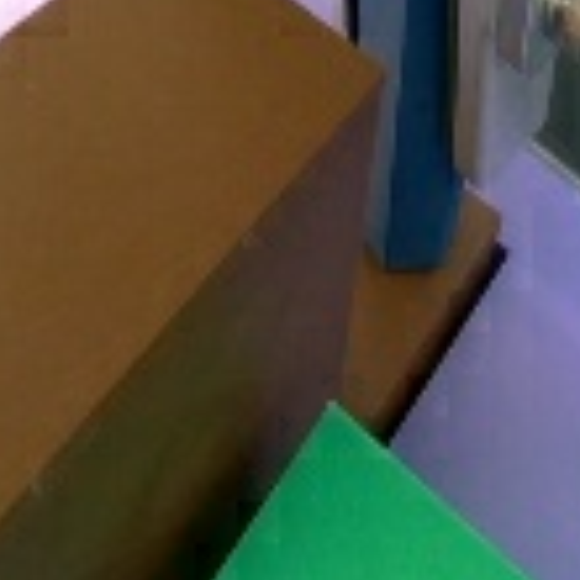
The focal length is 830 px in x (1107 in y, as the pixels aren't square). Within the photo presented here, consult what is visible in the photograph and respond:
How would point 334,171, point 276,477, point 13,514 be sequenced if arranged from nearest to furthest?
point 13,514
point 334,171
point 276,477

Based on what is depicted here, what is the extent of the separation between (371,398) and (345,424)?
0.190 ft

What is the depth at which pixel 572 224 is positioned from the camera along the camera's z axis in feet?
0.589

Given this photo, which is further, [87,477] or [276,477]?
[276,477]

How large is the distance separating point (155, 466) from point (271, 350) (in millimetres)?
17

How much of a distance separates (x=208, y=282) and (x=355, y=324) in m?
0.085

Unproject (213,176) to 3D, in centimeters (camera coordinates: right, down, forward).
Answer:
(-0.7, -0.8, 7.6)

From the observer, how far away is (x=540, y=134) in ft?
0.867

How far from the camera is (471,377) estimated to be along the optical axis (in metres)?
0.160

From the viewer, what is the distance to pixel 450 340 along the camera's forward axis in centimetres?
16.4

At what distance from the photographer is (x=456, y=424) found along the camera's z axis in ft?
0.510

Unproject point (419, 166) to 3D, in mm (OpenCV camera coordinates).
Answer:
(24, -17, 150)

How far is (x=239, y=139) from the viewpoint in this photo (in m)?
0.078

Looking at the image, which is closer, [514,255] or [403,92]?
[403,92]

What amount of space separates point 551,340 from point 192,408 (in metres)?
0.107

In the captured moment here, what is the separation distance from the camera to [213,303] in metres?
0.074

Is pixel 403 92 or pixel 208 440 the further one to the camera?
pixel 403 92

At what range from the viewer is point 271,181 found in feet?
0.250

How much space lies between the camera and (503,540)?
0.145m

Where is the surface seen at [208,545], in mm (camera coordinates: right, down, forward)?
(-9, 22, 98)

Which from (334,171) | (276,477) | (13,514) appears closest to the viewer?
(13,514)
